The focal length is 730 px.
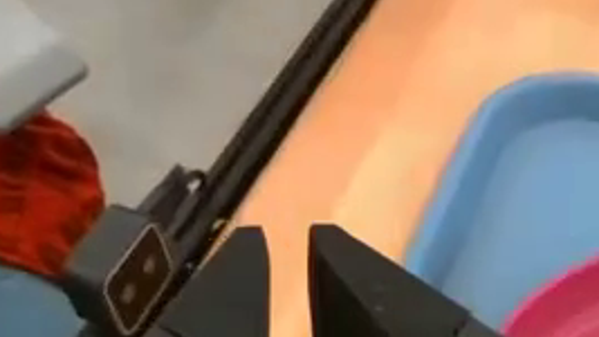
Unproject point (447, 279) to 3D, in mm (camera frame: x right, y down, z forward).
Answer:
(71, 54, 367)

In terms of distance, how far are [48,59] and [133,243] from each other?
0.299m

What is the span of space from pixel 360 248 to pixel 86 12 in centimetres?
189.5

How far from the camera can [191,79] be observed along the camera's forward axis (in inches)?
65.69

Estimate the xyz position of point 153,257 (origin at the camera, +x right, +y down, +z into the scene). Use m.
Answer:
(-0.070, 0.042, 0.342)

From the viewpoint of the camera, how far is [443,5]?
1.702 ft

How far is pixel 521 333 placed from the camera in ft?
1.029

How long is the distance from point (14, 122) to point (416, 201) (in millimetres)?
320

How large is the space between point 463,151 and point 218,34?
1431 mm

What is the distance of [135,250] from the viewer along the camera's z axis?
326 millimetres

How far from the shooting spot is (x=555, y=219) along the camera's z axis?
1.284 feet

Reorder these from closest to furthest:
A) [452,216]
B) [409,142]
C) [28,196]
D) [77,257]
[77,257] < [452,216] < [409,142] < [28,196]

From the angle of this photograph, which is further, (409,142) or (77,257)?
(409,142)

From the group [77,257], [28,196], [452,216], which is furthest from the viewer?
[28,196]

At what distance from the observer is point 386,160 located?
430mm

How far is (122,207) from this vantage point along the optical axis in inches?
13.19

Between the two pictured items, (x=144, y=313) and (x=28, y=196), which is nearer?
(x=144, y=313)

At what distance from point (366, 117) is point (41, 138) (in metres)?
0.351

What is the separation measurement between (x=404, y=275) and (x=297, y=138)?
1.165 feet

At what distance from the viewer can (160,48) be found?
174.4 cm

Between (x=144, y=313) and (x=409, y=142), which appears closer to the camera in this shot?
(x=144, y=313)

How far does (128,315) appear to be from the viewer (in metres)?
0.334

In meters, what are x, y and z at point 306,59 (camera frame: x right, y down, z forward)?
(0.003, -0.072, 0.480)
